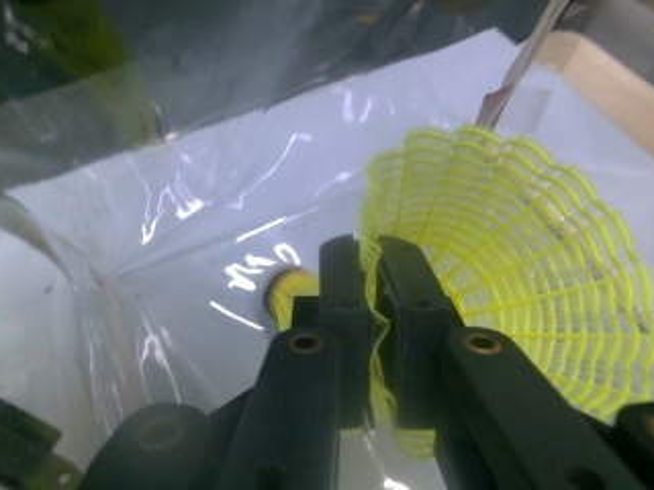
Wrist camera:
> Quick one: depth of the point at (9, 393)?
I'd estimate 7.7 in.
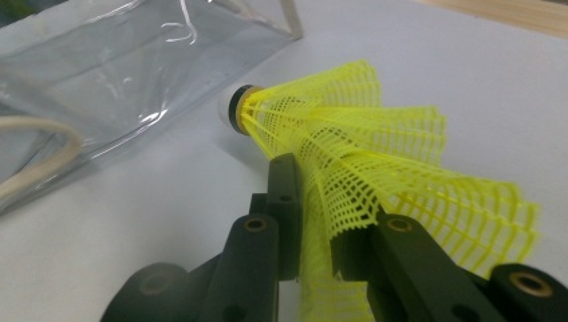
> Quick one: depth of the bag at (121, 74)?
I'd estimate 9.3 in.
